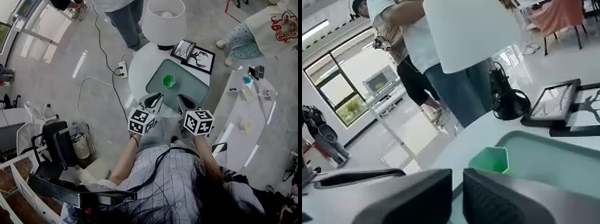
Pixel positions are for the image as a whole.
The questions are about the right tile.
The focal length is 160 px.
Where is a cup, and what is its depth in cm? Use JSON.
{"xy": [490, 160], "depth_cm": 23.8}
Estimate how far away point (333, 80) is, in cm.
374.2
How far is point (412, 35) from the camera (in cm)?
69.3
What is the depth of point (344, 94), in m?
3.906
